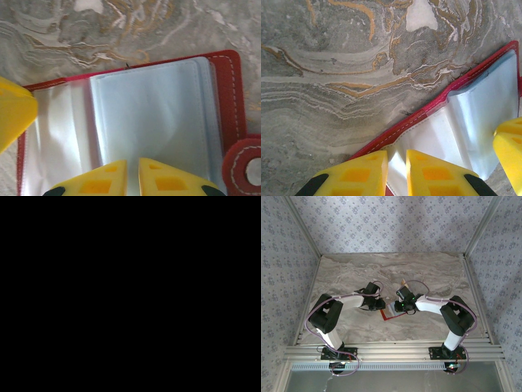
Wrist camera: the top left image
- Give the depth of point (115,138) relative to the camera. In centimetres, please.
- 10.0 centimetres.
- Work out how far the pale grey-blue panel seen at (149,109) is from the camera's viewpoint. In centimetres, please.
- 9.1 centimetres.
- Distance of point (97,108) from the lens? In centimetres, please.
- 10.6 centimetres.
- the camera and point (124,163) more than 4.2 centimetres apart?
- Yep.
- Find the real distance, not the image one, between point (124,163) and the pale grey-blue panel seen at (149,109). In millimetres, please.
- 29 millimetres.
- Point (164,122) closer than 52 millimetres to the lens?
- Nope.
